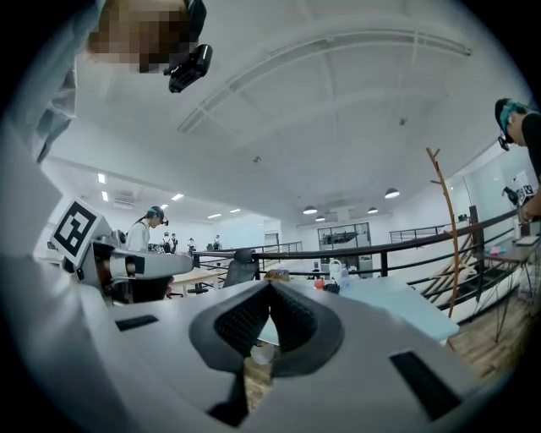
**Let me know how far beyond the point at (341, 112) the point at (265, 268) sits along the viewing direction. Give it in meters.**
2.4 meters

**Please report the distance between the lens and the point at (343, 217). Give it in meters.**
6.2 meters

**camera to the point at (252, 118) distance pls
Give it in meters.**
2.3 meters

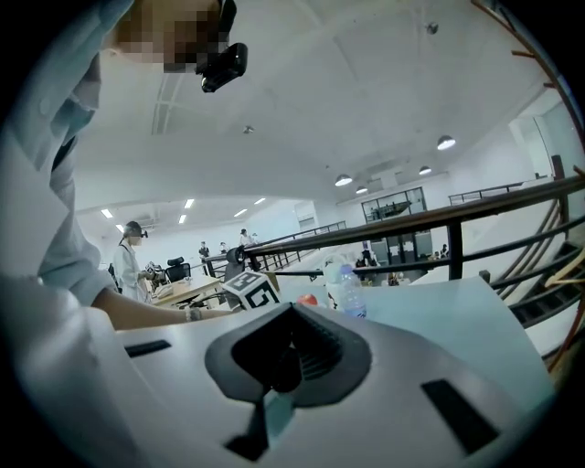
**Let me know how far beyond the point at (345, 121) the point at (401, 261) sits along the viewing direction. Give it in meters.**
3.4 meters

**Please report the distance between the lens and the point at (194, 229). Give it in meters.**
5.6 meters

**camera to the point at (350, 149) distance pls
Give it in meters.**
4.0 meters

